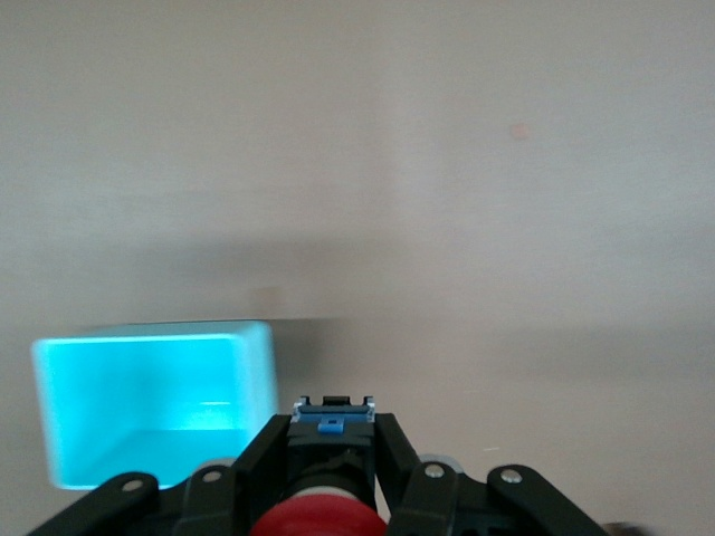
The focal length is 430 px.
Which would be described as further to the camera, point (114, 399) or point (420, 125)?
point (114, 399)

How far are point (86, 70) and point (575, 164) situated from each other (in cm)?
37.8

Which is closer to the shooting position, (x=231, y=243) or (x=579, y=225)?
(x=579, y=225)

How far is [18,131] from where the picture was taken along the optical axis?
346 mm

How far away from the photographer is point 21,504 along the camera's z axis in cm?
38.8

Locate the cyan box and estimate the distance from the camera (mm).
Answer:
[146,408], 363 mm

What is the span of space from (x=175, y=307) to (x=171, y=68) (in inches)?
7.33

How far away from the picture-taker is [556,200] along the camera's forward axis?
314mm

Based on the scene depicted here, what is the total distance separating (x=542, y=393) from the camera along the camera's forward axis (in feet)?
1.087

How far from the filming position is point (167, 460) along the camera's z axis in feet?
1.062

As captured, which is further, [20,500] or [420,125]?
[20,500]

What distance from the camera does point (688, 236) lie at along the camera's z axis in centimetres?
30.8

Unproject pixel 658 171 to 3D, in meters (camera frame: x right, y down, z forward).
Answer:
(0.211, -0.072, 0.305)

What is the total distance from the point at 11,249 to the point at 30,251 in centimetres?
1.7

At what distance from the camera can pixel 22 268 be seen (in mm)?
360

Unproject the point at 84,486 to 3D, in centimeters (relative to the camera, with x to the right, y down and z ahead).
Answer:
(-19.3, 14.9, 29.9)

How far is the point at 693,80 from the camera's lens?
0.970 ft

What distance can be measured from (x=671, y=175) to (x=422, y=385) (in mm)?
236

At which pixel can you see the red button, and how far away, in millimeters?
(315, 517), 91 millimeters
